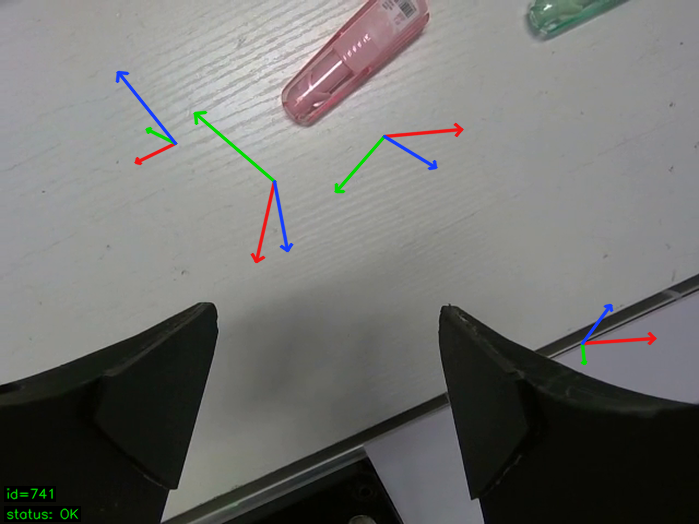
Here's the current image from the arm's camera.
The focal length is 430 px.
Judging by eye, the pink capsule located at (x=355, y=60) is 21.0 centimetres from the camera.
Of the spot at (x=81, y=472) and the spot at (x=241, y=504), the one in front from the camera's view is the spot at (x=81, y=472).
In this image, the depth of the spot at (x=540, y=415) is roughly 7.3 centimetres.
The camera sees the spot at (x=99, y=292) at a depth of 23.5 centimetres.
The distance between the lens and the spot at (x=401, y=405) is 26.1 centimetres.
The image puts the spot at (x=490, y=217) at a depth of 24.1 centimetres.
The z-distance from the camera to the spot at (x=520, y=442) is 8.1 centimetres.
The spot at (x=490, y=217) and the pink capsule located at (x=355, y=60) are 11.1 centimetres apart.
